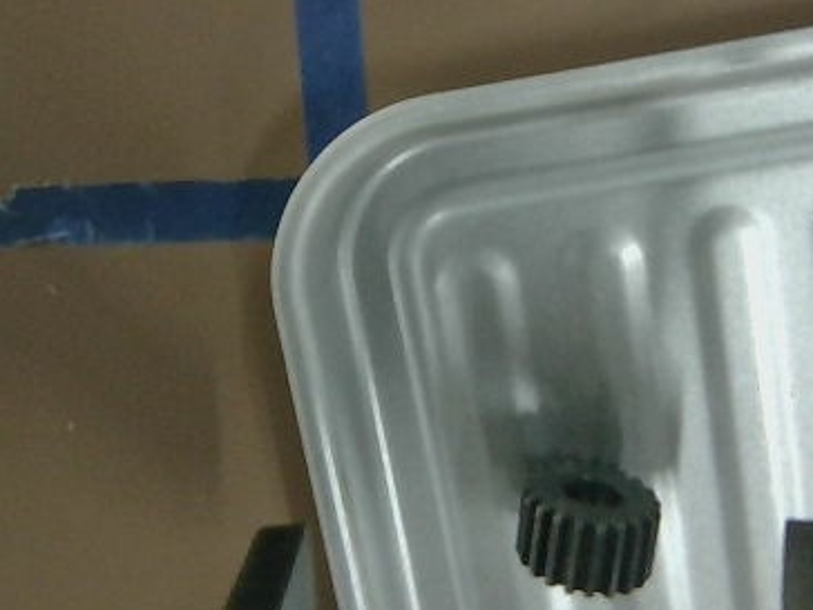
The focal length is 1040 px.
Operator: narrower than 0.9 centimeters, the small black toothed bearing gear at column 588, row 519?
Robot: Nope.
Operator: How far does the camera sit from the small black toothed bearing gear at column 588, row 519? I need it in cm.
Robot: About 15.3 centimeters.
